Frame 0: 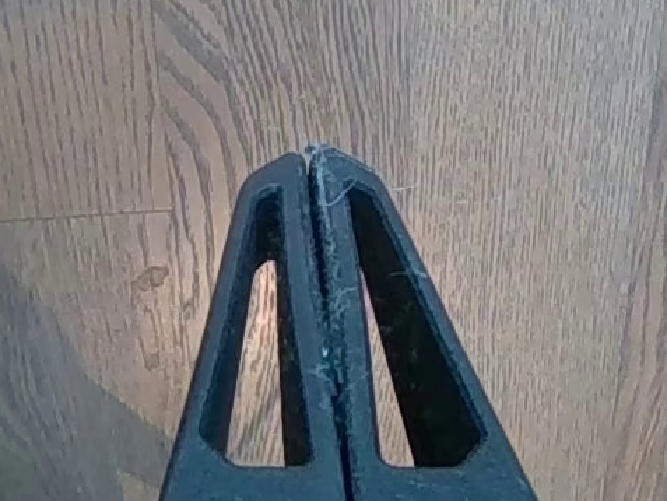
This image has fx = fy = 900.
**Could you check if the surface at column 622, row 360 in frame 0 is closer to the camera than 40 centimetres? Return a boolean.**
False

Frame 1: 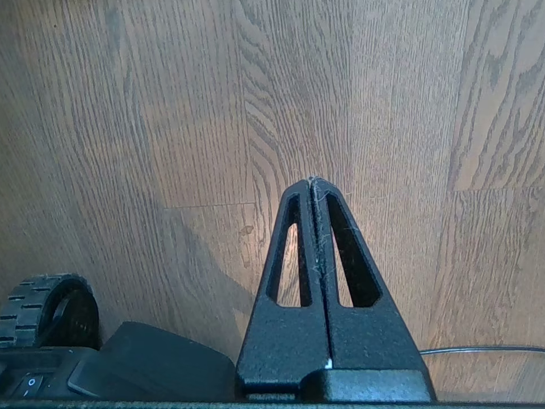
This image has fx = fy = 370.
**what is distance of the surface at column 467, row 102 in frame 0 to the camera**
Roughly 45.8 centimetres

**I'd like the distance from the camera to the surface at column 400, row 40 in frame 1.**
Roughly 39.5 centimetres

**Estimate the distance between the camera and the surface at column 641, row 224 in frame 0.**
Roughly 49.4 centimetres

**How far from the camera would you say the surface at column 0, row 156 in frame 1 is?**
Roughly 46.9 centimetres

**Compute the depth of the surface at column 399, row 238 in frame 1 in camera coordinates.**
Roughly 48.7 centimetres

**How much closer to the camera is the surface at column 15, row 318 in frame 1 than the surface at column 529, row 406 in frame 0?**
10.9 centimetres

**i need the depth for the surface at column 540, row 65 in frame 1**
Roughly 40.1 centimetres

